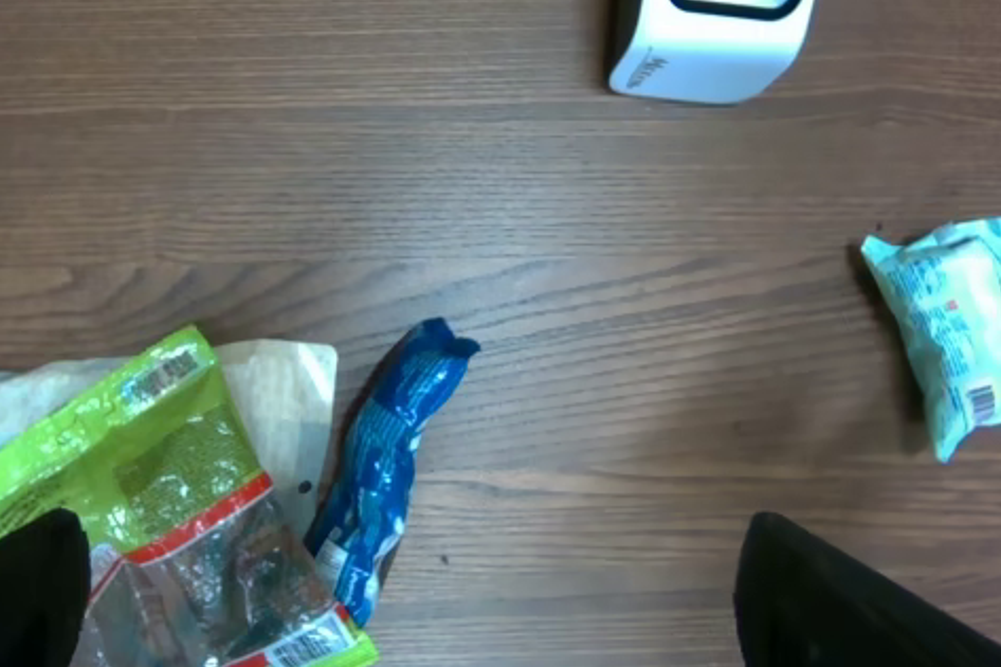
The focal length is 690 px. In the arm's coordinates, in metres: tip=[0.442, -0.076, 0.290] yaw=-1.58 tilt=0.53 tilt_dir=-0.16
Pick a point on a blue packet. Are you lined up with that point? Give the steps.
Blue packet: pixel (388, 454)
Going straight down, the gripper lands at: (357, 401)
Error right in the picture: about 0.015 m
Error up in the picture: about -0.024 m
Picture right, in the arm's axes = (cos(yaw), sin(yaw)) = (cos(-1.58), sin(-1.58)) = (-0.009, -1.000)
Picture up, in the arm's axes = (-sin(yaw), cos(yaw)) = (1.000, -0.009)
Move = error right * picture right + error up * picture up = 0.015 * (-0.009, -1.000) + (-0.024) * (1.000, -0.009) = (-0.024, -0.015) m
Target = tip + move = (0.442, -0.076) + (-0.024, -0.015) = (0.418, -0.091) m
Length of the move = sqrt((-0.024)^2 + (-0.015)^2) = 0.028 m
Lined up (within 0.02 m)? 0.028 >= 0.02, so no
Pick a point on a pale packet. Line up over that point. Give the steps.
Pale packet: pixel (278, 394)
Going straight down, the gripper lands at: (357, 401)
Error right in the picture: about -0.043 m
Error up in the picture: about 0.005 m
Picture right, in the arm's axes = (cos(yaw), sin(yaw)) = (cos(-1.58), sin(-1.58)) = (-0.009, -1.000)
Picture up, in the arm's axes = (-sin(yaw), cos(yaw)) = (1.000, -0.009)
Move = error right * picture right + error up * picture up = -0.043 * (-0.009, -1.000) + 0.005 * (1.000, -0.009) = (0.005, 0.043) m
Target = tip + move = (0.442, -0.076) + (0.005, 0.043) = (0.447, -0.033) m
Length of the move = sqrt(0.005^2 + 0.043^2) = 0.043 m
Lined up to begin with (within 0.02 m)? 0.043 >= 0.02, so no
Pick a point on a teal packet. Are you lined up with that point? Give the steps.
Teal packet: pixel (968, 331)
Going straight down, the gripper lands at: (357, 401)
Error right in the picture: about 0.328 m
Error up in the picture: about 0.041 m
Picture right, in the arm's axes = (cos(yaw), sin(yaw)) = (cos(-1.58), sin(-1.58)) = (-0.009, -1.000)
Picture up, in the arm's axes = (-sin(yaw), cos(yaw)) = (1.000, -0.009)
Move = error right * picture right + error up * picture up = 0.328 * (-0.009, -1.000) + 0.041 * (1.000, -0.009) = (0.038, -0.328) m
Target = tip + move = (0.442, -0.076) + (0.038, -0.328) = (0.480, -0.404) m
Length of the move = sqrt(0.038^2 + (-0.328)^2) = 0.330 m
Lined up (within 0.02 m)? 0.330 >= 0.02, so no
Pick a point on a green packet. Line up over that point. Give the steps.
Green packet: pixel (125, 464)
Going straight down, the gripper lands at: (357, 401)
Error right in the picture: about -0.107 m
Error up in the picture: about -0.025 m
Picture right, in the arm's axes = (cos(yaw), sin(yaw)) = (cos(-1.58), sin(-1.58)) = (-0.009, -1.000)
Picture up, in the arm's axes = (-sin(yaw), cos(yaw)) = (1.000, -0.009)
Move = error right * picture right + error up * picture up = -0.107 * (-0.009, -1.000) + (-0.025) * (1.000, -0.009) = (-0.024, 0.107) m
Target = tip + move = (0.442, -0.076) + (-0.024, 0.107) = (0.418, 0.031) m
Length of the move = sqrt((-0.024)^2 + 0.107^2) = 0.110 m
Lined up to begin with (within 0.02 m)? 0.110 >= 0.02, so no
